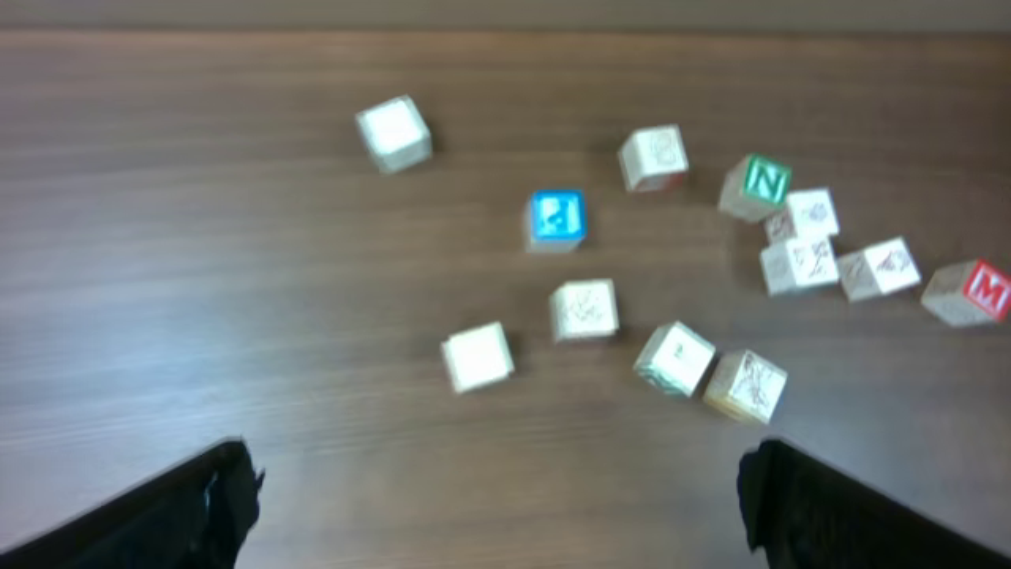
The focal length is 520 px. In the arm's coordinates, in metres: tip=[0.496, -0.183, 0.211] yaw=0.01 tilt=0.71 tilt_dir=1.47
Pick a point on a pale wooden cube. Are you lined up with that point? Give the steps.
Pale wooden cube: pixel (967, 294)
Spot straight below the gripper: (472, 431)
Error right in the image ≈ 0.310 m
Error up in the image ≈ 0.084 m
Image right, in the arm's axes = (cos(yaw), sin(yaw)) = (cos(0.01), sin(0.01)) = (1.000, 0.010)
Image up, in the arm's axes = (-sin(yaw), cos(yaw)) = (-0.010, 1.000)
Move = error right * image right + error up * image up = 0.310 * (1.000, 0.010) + 0.084 * (-0.010, 1.000) = (0.309, 0.087) m
New position = tip + move = (0.496, -0.183) + (0.309, 0.087) = (0.805, -0.096) m
Length of the move = sqrt(0.309^2 + 0.087^2) = 0.321 m
Lined up (within 0.02 m)? 0.321 >= 0.02, so no
